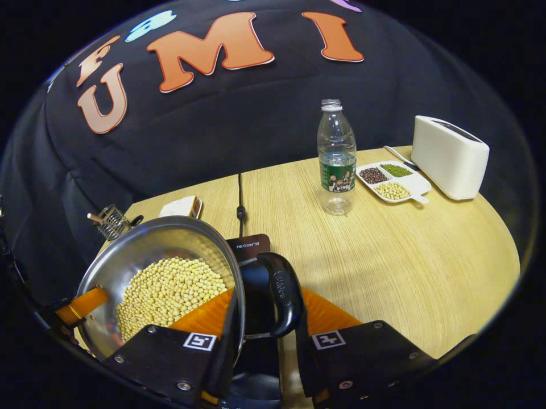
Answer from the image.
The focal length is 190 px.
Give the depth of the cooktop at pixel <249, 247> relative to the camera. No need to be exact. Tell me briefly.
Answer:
24 centimeters from the camera.
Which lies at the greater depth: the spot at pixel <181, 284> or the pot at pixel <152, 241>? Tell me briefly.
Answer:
Probably the pot at pixel <152, 241>.
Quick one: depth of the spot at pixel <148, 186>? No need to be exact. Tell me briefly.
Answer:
The spot at pixel <148, 186> sits about 63 centimeters away.
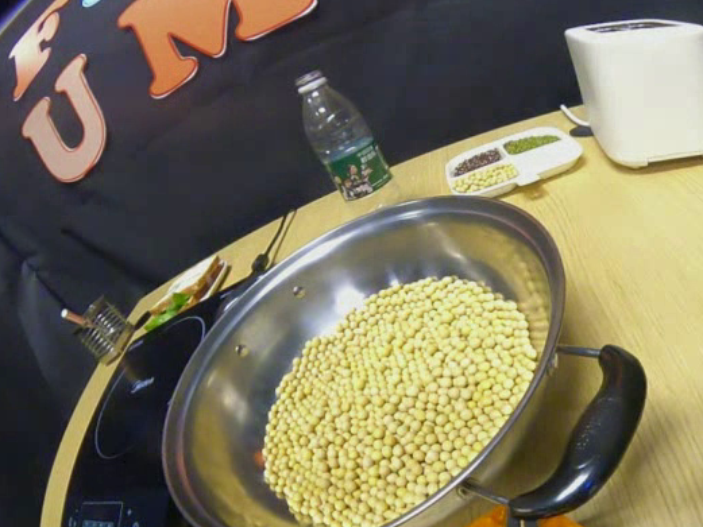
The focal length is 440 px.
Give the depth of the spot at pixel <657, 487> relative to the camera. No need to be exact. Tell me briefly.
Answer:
12 centimeters from the camera.
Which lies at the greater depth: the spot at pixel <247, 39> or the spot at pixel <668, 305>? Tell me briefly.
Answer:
Probably the spot at pixel <247, 39>.
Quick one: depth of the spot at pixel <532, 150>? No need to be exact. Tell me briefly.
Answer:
The spot at pixel <532, 150> sits about 46 centimeters away.
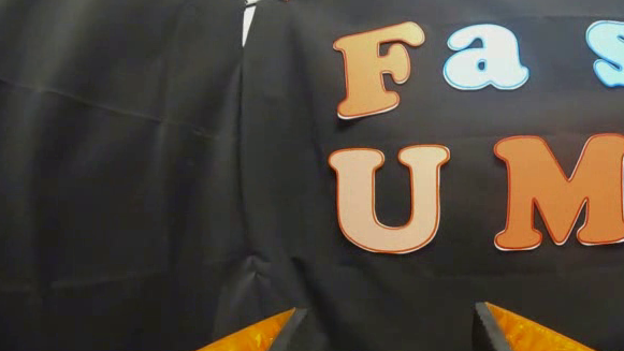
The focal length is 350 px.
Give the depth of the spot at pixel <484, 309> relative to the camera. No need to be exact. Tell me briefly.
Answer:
13 centimeters from the camera.
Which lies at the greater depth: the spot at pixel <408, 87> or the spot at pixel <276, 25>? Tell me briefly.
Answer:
Probably the spot at pixel <276, 25>.
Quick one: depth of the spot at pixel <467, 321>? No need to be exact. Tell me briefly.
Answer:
The spot at pixel <467, 321> sits about 72 centimeters away.
